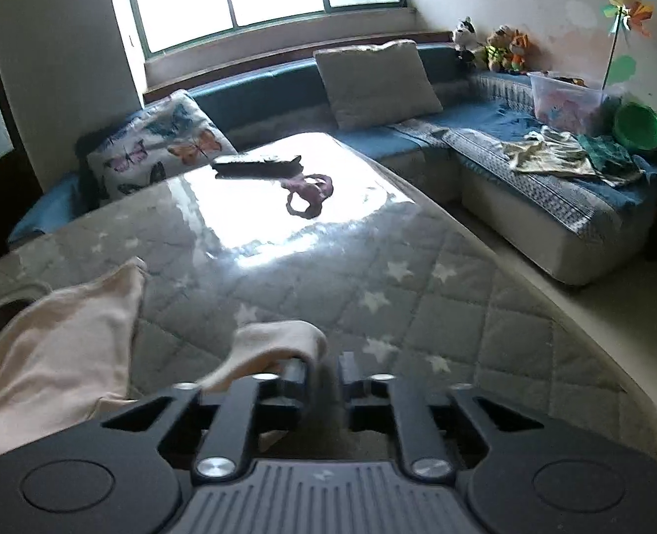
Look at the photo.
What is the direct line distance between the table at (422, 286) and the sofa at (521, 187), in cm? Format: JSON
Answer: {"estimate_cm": 106.0}
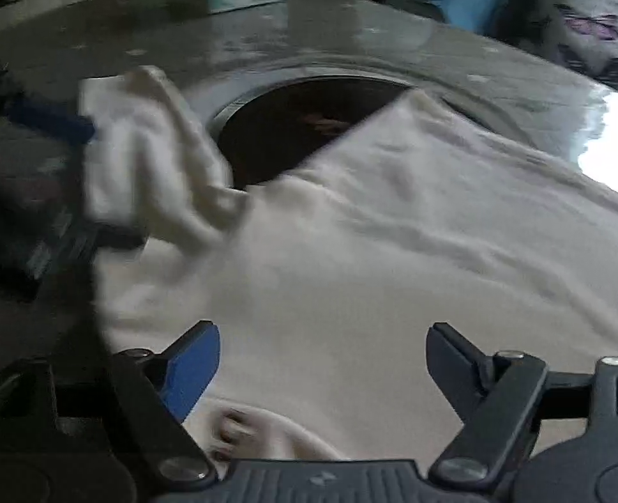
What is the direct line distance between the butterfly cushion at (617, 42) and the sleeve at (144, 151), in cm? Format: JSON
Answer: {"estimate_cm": 147.9}
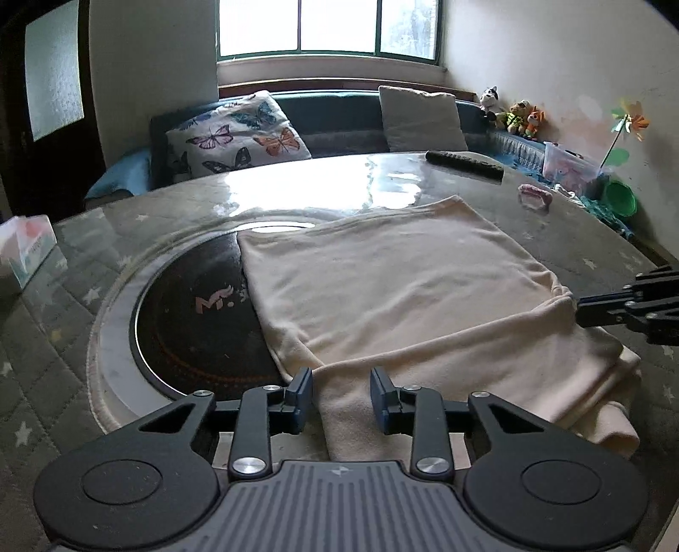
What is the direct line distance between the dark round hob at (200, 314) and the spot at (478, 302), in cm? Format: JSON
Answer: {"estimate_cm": 23.4}
